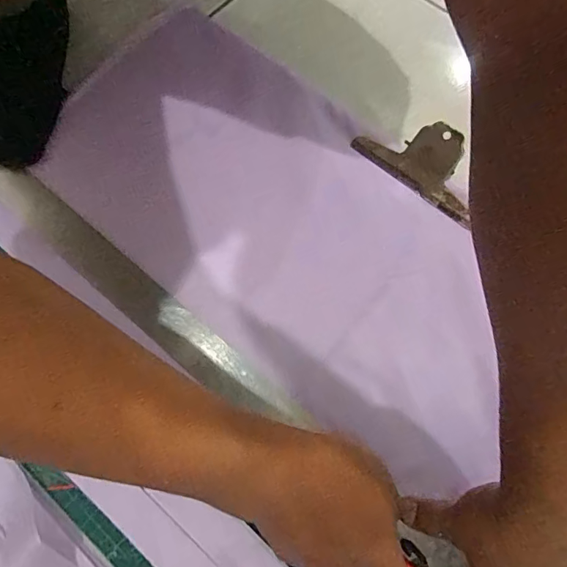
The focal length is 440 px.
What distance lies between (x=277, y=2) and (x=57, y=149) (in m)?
0.319

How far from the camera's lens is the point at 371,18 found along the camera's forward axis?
1.630 feet

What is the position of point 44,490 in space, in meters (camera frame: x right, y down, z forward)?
(-0.183, 0.158, 0.335)

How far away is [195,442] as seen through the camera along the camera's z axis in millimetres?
216

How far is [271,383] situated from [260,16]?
0.449 m

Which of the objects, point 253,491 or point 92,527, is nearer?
point 253,491

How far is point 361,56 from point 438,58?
0.090 metres

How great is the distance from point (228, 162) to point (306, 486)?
309 mm

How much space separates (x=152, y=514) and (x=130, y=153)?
12.77 inches

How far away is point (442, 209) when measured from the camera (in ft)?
1.370

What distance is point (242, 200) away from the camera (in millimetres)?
421

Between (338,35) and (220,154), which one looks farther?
(338,35)

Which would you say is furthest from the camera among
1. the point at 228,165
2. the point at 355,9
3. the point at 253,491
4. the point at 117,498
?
the point at 355,9

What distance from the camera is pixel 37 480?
337 millimetres

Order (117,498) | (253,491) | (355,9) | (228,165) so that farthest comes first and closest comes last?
1. (355,9)
2. (228,165)
3. (117,498)
4. (253,491)

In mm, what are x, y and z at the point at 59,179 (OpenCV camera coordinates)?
(-214, -100, 419)

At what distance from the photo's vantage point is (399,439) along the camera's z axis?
35.4 cm

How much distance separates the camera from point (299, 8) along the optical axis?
0.530 m

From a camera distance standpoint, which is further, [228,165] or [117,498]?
[228,165]

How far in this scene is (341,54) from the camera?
0.513 meters

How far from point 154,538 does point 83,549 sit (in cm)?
5.3

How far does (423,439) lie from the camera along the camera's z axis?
0.353 meters

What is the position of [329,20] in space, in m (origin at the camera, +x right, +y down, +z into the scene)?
(0.054, -0.310, 0.517)
